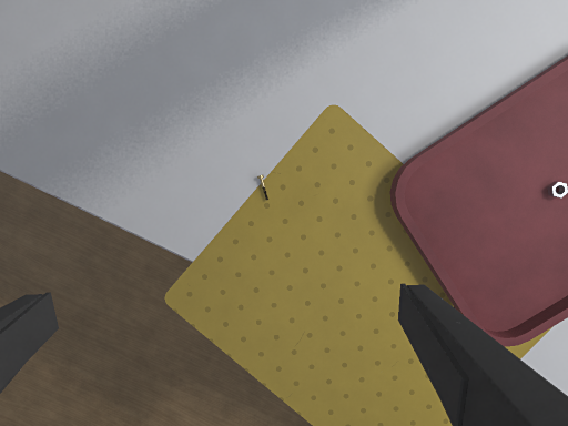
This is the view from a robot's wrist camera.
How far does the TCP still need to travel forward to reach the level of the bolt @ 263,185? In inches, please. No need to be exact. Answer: Approx. 9 in.
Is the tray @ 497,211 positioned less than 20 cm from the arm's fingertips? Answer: no
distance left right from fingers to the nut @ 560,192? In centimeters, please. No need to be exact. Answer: 27 cm right to line up with the nut @ 560,192.
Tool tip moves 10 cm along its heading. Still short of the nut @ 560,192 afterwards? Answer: yes
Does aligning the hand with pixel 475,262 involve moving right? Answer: yes
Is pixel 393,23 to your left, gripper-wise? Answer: no
